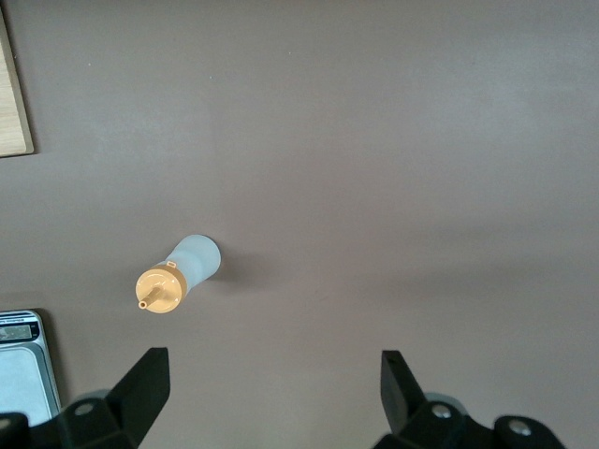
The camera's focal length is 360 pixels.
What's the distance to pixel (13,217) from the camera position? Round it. About 56 cm.
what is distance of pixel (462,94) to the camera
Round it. 52 cm or so.
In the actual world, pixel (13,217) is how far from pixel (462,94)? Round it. Best guess: 70 cm.
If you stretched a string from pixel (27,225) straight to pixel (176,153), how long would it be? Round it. About 27 cm.
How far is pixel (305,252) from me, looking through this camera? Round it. Estimated at 56 cm.
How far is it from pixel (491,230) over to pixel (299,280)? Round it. roughly 30 cm
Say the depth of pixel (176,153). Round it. Approximately 54 cm.
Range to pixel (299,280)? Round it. Pixel (299,280) sits about 57 cm away.
